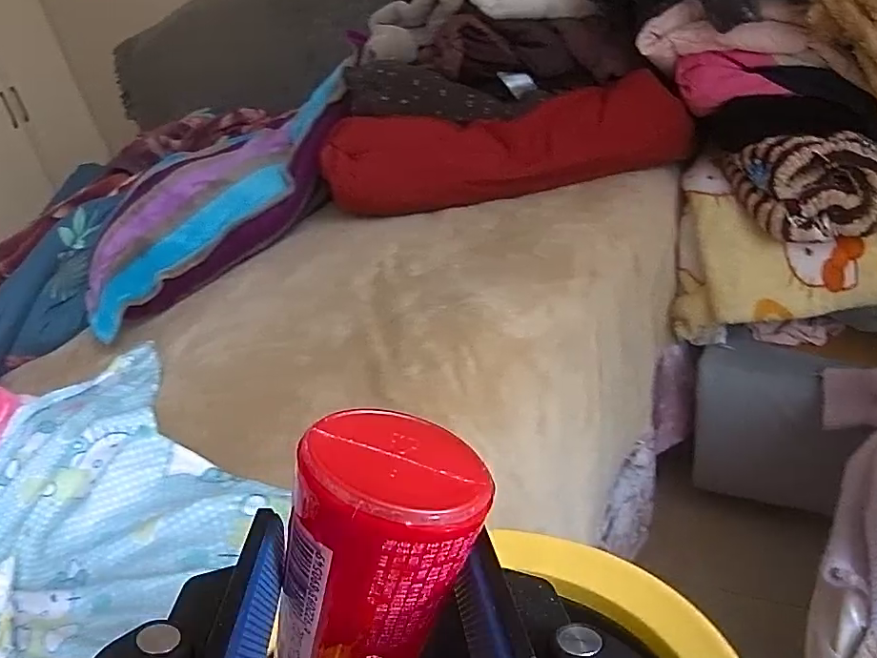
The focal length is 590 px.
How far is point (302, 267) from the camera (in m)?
0.742
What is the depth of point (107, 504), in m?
0.419
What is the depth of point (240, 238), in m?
0.824
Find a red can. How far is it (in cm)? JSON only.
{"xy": [391, 496], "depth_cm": 9.1}
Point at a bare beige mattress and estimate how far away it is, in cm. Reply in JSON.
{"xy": [513, 323], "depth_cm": 48.8}
